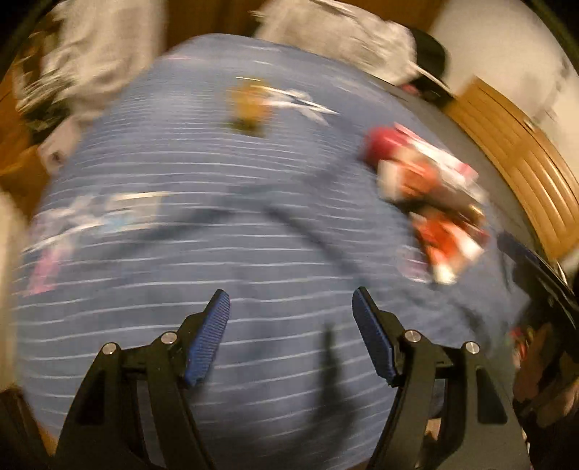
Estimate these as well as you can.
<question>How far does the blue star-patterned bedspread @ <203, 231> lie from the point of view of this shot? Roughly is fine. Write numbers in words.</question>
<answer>Fifteen centimetres</answer>
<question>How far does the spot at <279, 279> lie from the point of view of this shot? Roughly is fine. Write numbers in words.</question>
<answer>Sixteen centimetres</answer>
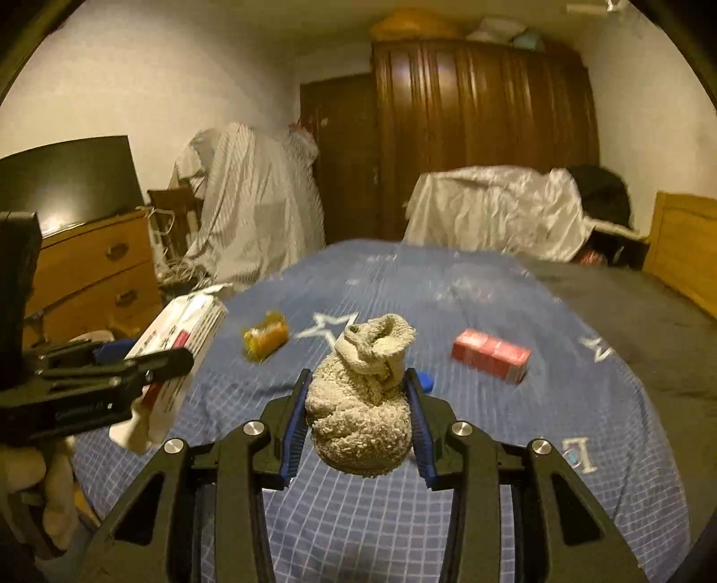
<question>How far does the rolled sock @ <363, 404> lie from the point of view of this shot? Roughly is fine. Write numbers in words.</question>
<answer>Nine centimetres</answer>
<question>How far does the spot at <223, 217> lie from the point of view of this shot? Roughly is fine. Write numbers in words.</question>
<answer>One hundred twenty-seven centimetres</answer>
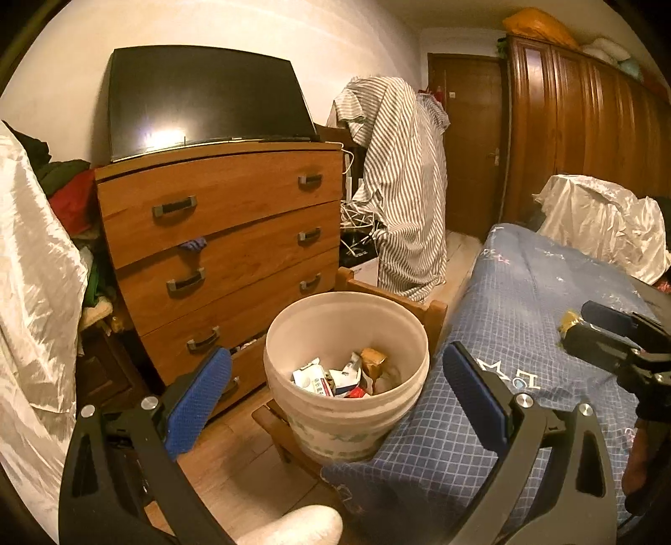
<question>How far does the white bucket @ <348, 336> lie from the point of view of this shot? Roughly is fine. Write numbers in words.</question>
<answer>Forty-eight centimetres</answer>
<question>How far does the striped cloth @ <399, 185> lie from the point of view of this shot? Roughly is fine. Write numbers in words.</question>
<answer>One hundred twenty-six centimetres</answer>
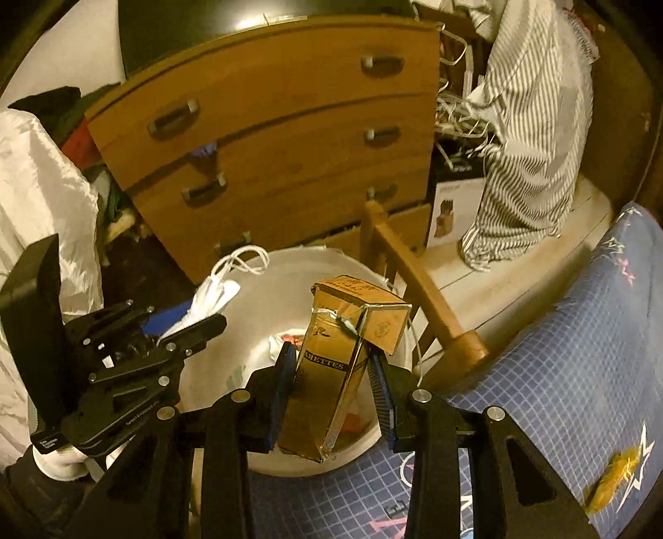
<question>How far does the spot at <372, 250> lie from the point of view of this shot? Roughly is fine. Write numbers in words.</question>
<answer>Thirty-five centimetres</answer>
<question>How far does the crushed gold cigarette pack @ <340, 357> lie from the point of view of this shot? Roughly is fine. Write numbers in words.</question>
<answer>Ten centimetres</answer>
